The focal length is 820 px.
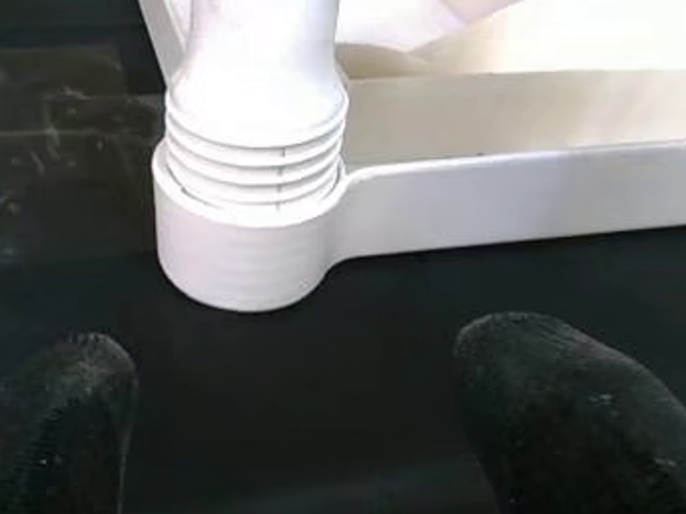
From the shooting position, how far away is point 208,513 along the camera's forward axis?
0.654 ft

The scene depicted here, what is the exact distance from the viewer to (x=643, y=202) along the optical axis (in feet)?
0.926

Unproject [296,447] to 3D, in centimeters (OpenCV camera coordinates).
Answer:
(-1.3, 5.0, 21.3)

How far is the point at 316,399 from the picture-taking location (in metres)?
0.223

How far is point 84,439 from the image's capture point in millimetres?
78

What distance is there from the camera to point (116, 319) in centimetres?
23.2

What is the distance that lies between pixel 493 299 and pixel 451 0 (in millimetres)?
225

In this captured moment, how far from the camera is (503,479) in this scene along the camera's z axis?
90 millimetres

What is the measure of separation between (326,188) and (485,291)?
0.068m

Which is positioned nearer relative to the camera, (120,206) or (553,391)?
(553,391)

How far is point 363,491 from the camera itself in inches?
8.29

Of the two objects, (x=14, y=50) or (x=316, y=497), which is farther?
(x=14, y=50)

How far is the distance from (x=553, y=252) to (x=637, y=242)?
33mm

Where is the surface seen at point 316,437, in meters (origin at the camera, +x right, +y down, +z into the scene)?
(-0.008, 0.048, 0.215)

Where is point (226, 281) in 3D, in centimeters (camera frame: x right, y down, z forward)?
(-3.4, 0.7, 23.4)

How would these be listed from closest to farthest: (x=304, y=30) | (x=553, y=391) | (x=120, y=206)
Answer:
(x=553, y=391), (x=304, y=30), (x=120, y=206)

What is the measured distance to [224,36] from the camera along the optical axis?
19.7cm

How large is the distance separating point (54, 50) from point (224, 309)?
176 mm

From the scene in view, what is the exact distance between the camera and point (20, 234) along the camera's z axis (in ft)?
0.831

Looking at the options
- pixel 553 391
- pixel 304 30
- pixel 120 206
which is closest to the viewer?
pixel 553 391

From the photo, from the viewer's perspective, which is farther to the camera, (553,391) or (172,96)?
(172,96)
